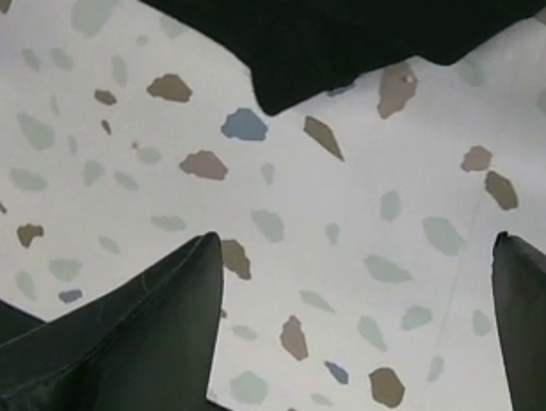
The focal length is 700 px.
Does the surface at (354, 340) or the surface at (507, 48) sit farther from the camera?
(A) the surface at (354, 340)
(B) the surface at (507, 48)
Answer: A
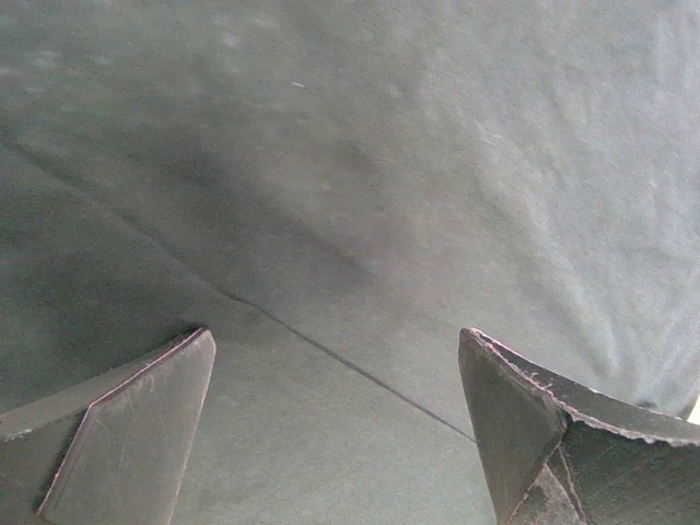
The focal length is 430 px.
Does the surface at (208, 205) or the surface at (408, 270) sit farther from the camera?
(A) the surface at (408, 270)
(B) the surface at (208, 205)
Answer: A
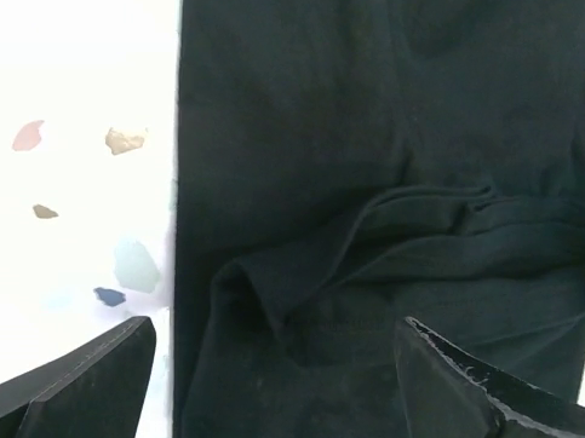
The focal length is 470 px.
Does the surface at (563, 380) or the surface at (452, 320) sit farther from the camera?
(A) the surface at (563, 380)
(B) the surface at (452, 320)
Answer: A
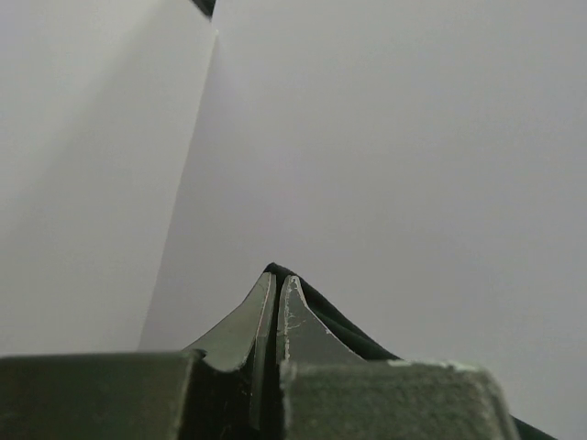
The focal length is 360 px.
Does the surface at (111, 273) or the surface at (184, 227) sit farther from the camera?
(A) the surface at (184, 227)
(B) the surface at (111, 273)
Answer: A
